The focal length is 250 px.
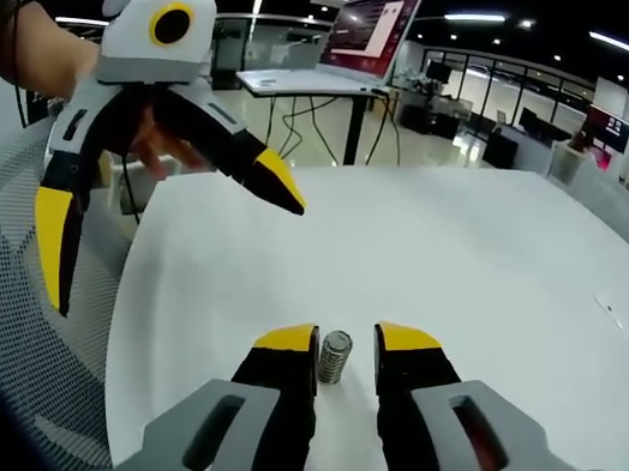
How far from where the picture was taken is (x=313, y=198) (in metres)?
0.357

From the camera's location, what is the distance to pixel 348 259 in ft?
0.862

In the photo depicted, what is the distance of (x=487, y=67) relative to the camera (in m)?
3.622

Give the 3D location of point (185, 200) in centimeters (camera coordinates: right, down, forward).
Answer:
(-18.2, -4.5, 32.1)

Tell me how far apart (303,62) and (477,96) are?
385.9 centimetres

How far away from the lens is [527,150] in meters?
2.954

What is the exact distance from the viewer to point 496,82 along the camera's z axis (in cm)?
362.0

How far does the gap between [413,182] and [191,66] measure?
1.370 ft

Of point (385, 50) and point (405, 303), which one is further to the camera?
point (385, 50)

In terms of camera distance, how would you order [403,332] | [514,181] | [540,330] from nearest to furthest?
[403,332]
[540,330]
[514,181]

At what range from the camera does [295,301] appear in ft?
0.701

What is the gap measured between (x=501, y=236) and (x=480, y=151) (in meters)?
4.789

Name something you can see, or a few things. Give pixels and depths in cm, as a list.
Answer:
- small ribbed metal spring (335, 355): 12.8 cm

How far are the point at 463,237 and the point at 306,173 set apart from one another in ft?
0.892

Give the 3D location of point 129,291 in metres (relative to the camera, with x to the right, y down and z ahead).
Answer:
(-0.177, 0.057, 0.190)

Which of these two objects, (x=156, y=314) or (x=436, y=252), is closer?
(x=156, y=314)

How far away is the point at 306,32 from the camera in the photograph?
164.29 inches

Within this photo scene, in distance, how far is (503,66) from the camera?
3345 mm
